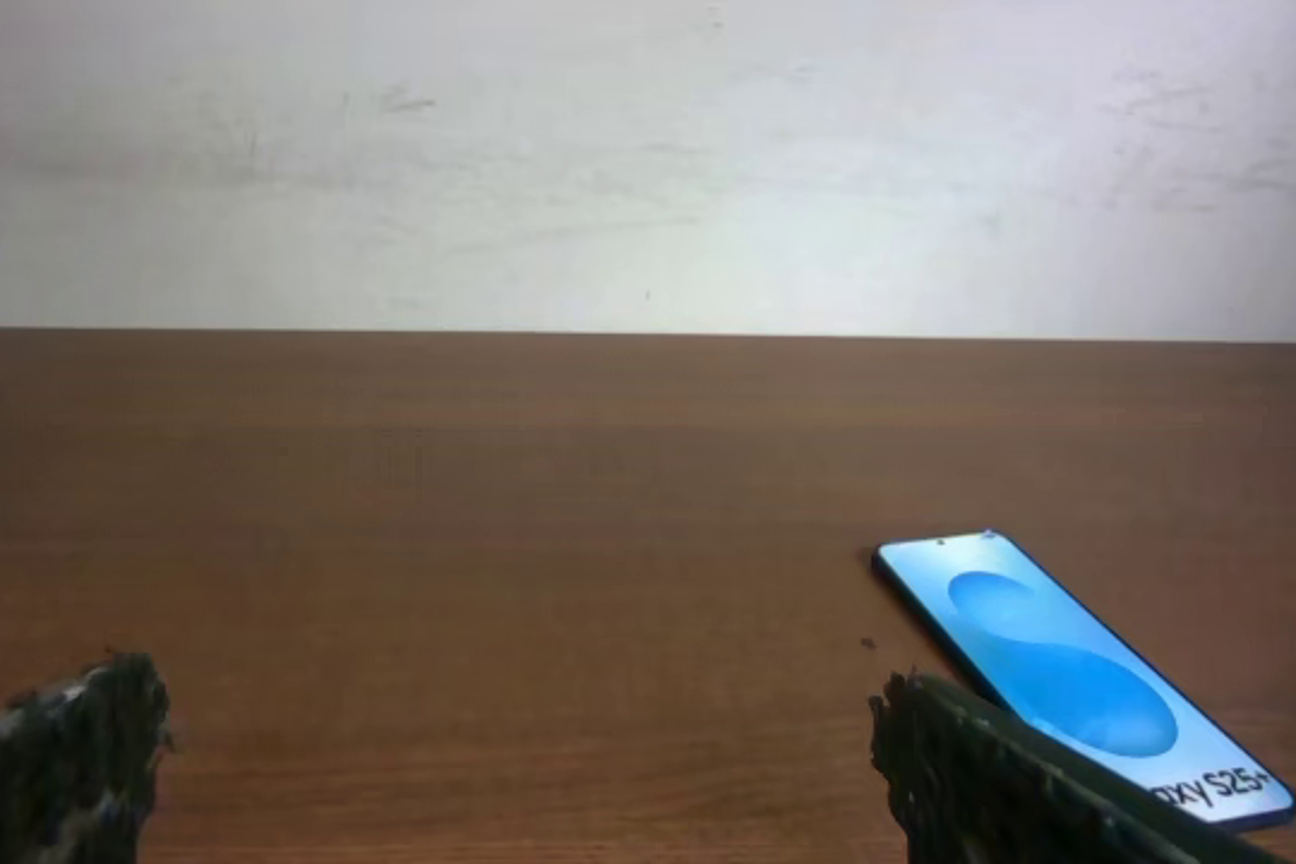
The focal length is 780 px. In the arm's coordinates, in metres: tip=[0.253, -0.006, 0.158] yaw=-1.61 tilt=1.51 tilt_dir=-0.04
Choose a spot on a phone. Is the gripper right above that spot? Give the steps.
Phone: pixel (1045, 658)
Spot straight below the gripper: below the picture
Gap right in the picture: about 0.223 m
Gap up in the picture: about 0.174 m
Picture right, in the arm's axes = (cos(yaw), sin(yaw)) = (cos(-1.61), sin(-1.61)) = (-0.039, -0.999)
Picture up, in the arm's axes = (-sin(yaw), cos(yaw)) = (0.999, -0.039)
Move = gap right * picture right + gap up * picture up = 0.223 * (-0.039, -0.999) + 0.174 * (0.999, -0.039) = (0.165, -0.230) m
Target = tip + move = (0.253, -0.006) + (0.165, -0.230) = (0.418, -0.236) m
Distance to move = sqrt(0.165^2 + (-0.230)^2) = 0.283 m
Lined up (within 0.02 m)? 0.283 >= 0.02, so no
